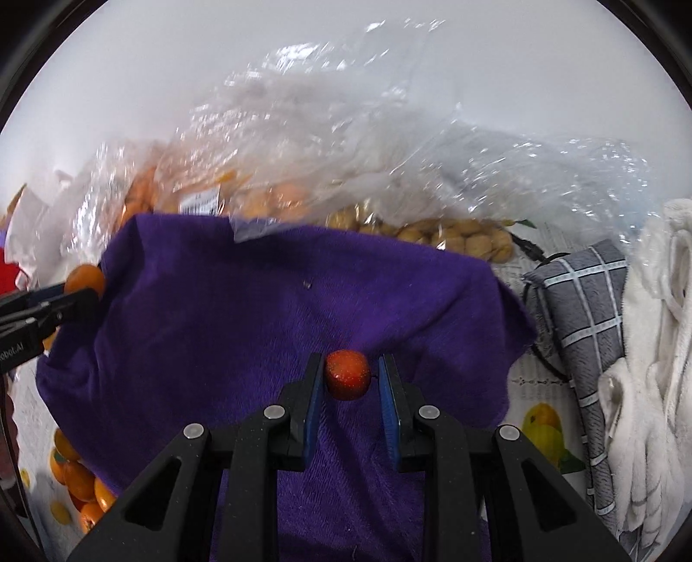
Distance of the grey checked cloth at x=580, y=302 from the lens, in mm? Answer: It's about 134 millimeters away.
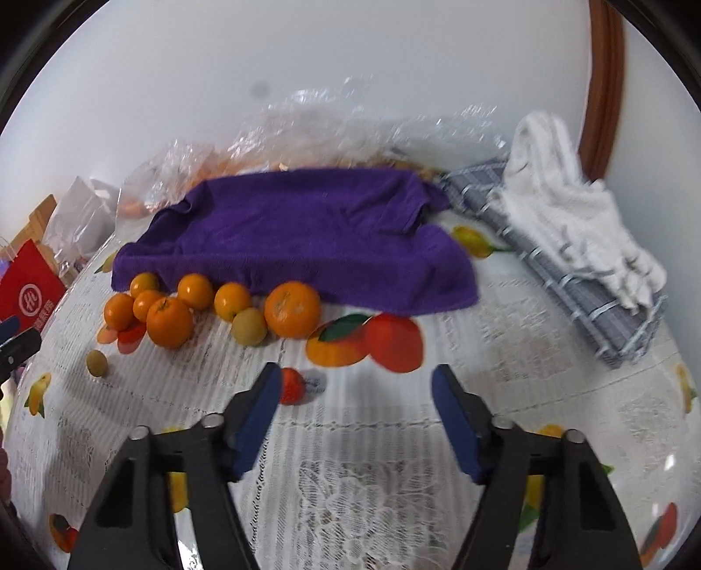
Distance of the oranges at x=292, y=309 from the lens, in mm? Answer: It's about 175 millimeters away.
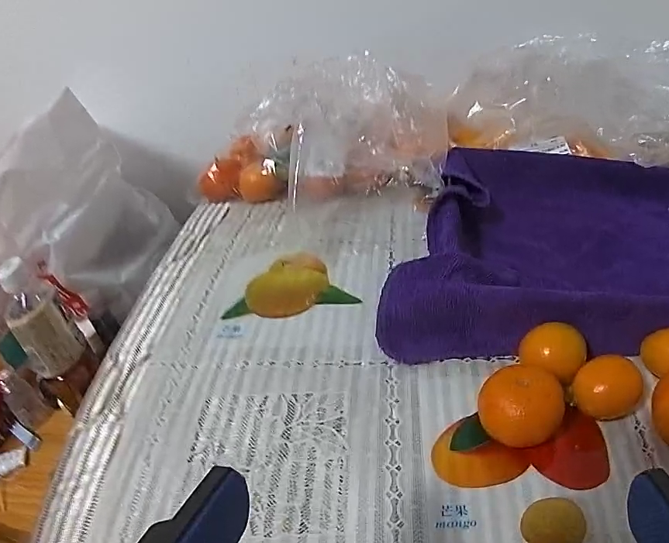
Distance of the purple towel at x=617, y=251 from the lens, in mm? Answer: It's about 302 millimeters away.
